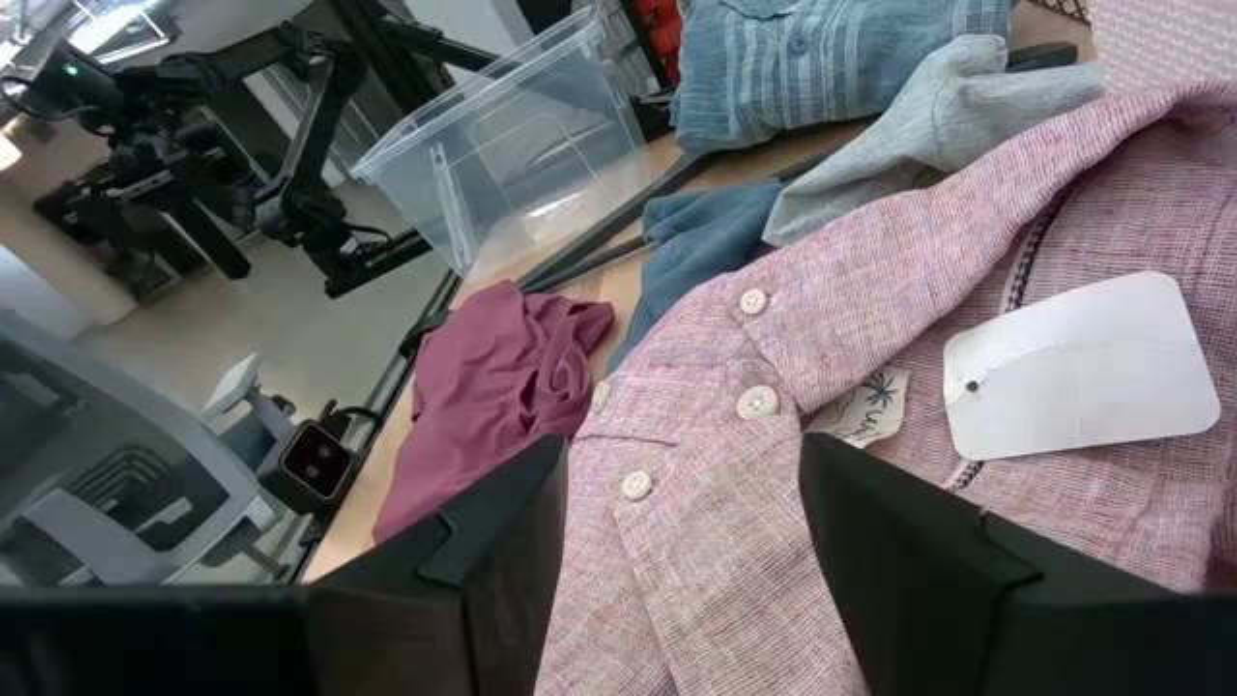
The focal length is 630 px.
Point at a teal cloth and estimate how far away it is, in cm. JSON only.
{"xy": [706, 223], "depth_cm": 41.3}
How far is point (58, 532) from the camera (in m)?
1.191
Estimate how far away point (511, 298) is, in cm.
47.9
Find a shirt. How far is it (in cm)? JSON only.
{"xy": [692, 608], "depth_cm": 14.2}
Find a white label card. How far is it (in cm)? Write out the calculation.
Location: (1079, 374)
Endpoints: (1062, 295), (1089, 445)
Apparent size = √((1089 − 1062)² + (445 − 295)²) = 152 px
Real size ≈ 3.4 cm
Depth = focal length × real size / apparent size = 630 × 3.4 / 152 = 14.1 cm
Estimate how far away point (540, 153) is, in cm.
54.4
